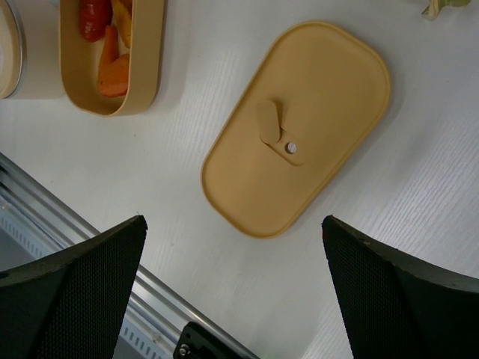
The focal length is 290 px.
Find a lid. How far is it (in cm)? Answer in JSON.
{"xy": [315, 97], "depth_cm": 22.9}
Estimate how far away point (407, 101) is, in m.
0.207
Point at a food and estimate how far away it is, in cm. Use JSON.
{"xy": [95, 11], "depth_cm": 29.1}
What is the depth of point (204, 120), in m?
0.286
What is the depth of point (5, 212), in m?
0.495
